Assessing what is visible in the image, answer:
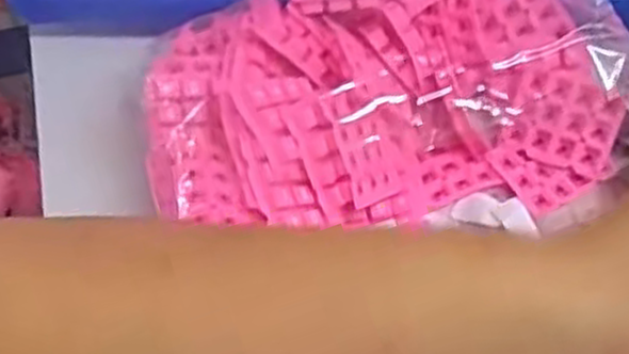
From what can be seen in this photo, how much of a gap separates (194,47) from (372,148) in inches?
4.51

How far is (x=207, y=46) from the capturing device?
481mm

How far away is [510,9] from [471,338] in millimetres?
283

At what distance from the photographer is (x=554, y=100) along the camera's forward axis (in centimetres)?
47.1

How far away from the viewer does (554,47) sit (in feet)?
1.553

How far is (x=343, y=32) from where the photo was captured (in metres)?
0.464

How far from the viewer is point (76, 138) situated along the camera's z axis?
54.1 cm

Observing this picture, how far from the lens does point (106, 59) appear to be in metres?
0.558

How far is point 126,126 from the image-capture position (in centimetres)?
53.2

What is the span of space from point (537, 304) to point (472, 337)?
0.022 metres

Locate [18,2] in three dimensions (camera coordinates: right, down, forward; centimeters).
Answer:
(-18.1, -10.6, 53.2)

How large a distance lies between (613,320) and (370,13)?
0.256 meters

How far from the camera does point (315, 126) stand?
0.430m

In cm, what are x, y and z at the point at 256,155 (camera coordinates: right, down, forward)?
(-2.9, -1.1, 42.1)

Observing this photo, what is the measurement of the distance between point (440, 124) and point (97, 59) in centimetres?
23.2

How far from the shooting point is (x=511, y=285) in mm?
250

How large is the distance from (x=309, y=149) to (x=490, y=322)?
0.186 m

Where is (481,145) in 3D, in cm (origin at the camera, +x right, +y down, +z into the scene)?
(9.5, -1.8, 47.9)
